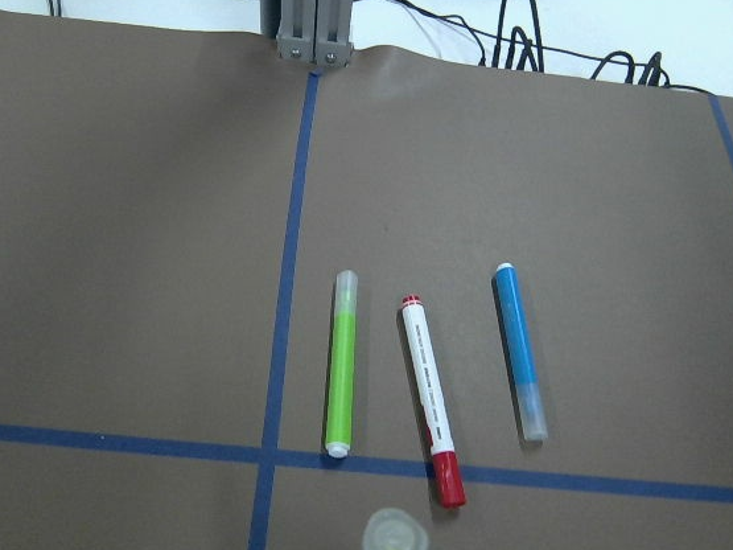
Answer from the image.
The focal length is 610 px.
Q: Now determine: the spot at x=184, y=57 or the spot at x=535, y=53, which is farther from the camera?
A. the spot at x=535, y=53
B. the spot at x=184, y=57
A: A. the spot at x=535, y=53
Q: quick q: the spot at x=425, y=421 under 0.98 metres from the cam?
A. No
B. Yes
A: B. Yes
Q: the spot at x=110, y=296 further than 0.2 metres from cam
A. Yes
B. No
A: A. Yes
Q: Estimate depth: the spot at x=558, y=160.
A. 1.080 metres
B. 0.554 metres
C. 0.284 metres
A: B. 0.554 metres
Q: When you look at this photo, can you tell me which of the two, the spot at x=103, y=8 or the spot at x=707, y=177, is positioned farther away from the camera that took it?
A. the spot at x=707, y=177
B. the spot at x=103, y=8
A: B. the spot at x=103, y=8
